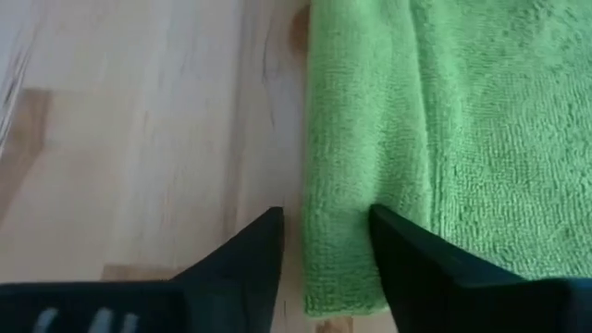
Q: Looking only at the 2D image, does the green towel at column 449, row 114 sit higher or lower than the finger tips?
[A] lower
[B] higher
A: B
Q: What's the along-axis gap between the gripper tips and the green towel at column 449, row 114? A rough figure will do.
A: 13 mm.
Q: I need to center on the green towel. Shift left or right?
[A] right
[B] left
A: A
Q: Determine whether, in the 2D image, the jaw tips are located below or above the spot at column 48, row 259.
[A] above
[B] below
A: A
